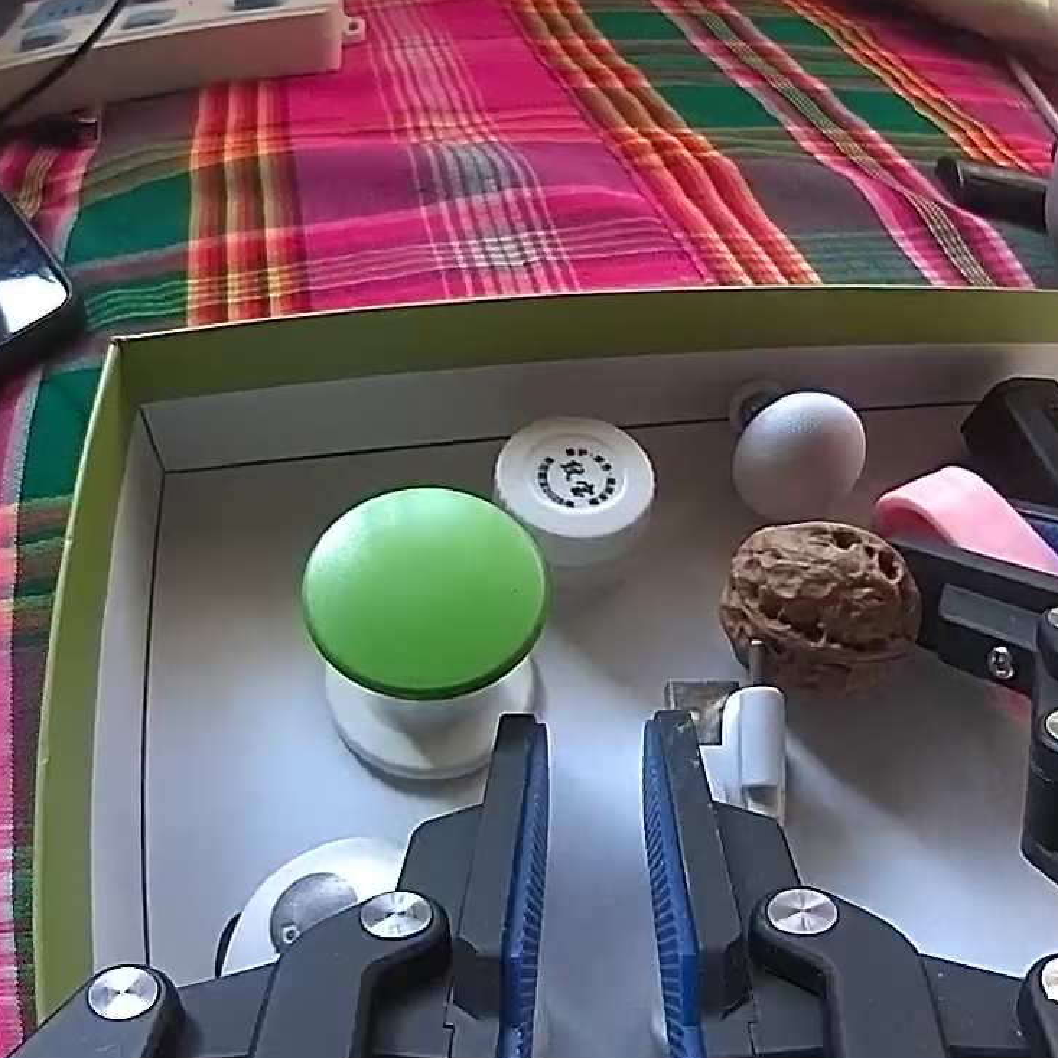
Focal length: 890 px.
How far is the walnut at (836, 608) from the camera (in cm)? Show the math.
Actual size ≈ 3.2 cm
Endpoints: (719, 608), (920, 608)
Size in the image = 920 - 719 = 201 px
Depth = focal length · actual size / size in the image = 890 · 3.2 / 201 = 14.2 cm
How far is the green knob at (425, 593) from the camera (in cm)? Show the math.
Actual size ≈ 3.3 cm
Endpoints: (302, 593), (546, 593)
Size in the image = 546 - 302 = 244 px
Depth = focal length · actual size / size in the image = 890 · 3.3 / 244 = 12.0 cm
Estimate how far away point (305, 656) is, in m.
0.141
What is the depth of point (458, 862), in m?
0.088
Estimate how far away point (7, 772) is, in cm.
12.2
